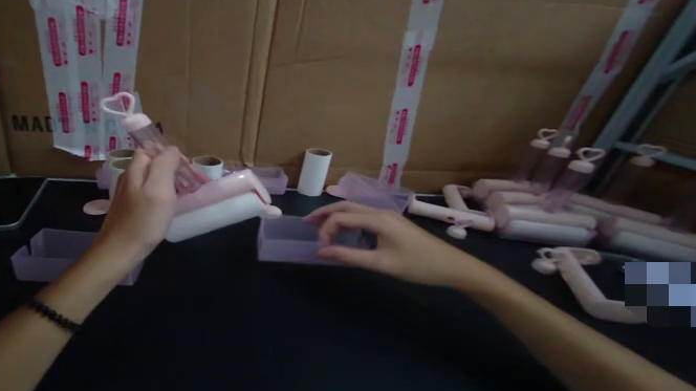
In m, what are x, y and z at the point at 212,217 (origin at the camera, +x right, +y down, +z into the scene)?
(-0.123, 0.029, 0.306)

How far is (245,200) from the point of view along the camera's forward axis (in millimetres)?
303

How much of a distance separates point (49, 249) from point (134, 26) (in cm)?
38.3

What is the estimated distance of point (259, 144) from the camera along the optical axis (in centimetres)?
55.6

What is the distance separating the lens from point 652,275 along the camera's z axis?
22.55 inches

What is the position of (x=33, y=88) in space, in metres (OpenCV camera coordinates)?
(-0.452, -0.197, 0.375)

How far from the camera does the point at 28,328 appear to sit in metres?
0.194

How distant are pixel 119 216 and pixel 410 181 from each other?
1.801 feet

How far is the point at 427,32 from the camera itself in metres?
0.518

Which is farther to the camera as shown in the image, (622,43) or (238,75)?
(622,43)

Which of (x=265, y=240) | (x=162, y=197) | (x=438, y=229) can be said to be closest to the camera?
(x=162, y=197)

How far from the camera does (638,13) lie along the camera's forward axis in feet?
1.975

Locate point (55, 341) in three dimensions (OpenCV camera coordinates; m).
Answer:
(-0.184, 0.125, 0.205)

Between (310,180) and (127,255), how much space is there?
0.388 meters

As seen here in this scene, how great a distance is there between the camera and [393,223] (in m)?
0.349

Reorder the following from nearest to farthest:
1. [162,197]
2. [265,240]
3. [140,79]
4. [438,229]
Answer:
1. [162,197]
2. [265,240]
3. [140,79]
4. [438,229]

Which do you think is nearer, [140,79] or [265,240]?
[265,240]

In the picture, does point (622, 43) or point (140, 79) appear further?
point (622, 43)

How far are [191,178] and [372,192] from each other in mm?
361

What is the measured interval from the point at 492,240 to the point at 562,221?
0.322 ft

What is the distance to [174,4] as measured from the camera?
0.361 meters

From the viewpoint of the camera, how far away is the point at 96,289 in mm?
226

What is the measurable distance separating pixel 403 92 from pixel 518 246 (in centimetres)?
35.0
